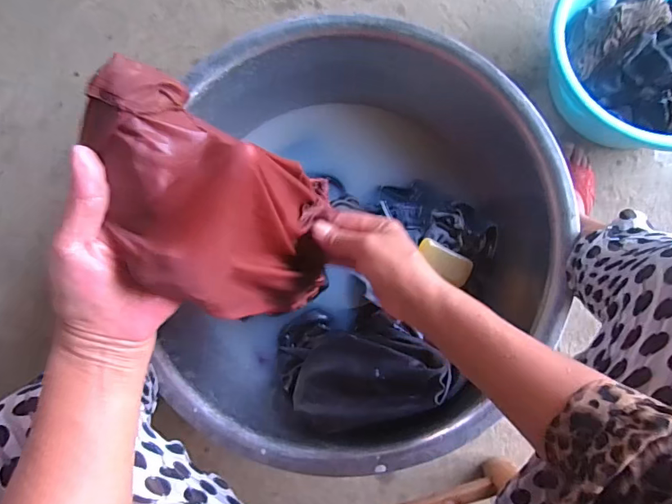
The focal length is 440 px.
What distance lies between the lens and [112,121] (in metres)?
0.25

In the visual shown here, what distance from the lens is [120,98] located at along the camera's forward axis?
249 mm

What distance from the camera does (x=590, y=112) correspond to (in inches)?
27.80

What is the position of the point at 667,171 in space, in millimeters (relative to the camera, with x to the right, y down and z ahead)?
(620, -150, 818)

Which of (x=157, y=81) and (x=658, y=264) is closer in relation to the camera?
(x=157, y=81)

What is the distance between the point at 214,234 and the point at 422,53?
1.792 ft

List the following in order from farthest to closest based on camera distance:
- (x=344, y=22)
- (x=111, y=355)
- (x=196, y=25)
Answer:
(x=196, y=25) → (x=344, y=22) → (x=111, y=355)

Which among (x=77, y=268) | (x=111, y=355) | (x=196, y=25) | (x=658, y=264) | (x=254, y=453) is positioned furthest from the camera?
(x=196, y=25)

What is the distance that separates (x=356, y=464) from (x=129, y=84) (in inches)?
20.22

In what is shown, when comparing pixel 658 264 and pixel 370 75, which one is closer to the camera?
pixel 658 264

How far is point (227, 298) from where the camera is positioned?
0.32m

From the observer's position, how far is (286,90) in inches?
29.27

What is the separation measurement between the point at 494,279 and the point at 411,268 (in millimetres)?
415

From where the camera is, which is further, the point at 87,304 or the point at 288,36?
the point at 288,36

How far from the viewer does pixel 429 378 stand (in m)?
0.58

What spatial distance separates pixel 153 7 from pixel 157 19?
0.114 feet

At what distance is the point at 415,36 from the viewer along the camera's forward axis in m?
0.67

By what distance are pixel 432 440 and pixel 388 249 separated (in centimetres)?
33.0

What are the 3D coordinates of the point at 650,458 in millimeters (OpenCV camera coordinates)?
(191, 126, 266)

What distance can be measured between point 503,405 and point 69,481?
29.9cm

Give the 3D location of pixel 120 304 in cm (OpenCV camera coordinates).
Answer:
(-13.9, 3.3, 28.1)

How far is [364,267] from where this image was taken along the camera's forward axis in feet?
1.24

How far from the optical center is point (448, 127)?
0.72 meters
